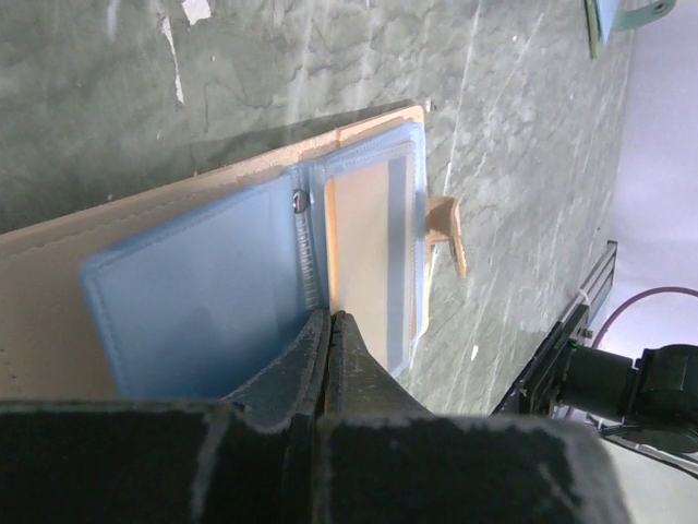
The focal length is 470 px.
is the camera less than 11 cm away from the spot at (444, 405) no
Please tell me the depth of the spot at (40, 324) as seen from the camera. roughly 8.9 cm
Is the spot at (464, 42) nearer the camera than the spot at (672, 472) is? yes
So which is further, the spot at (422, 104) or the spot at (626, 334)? the spot at (626, 334)
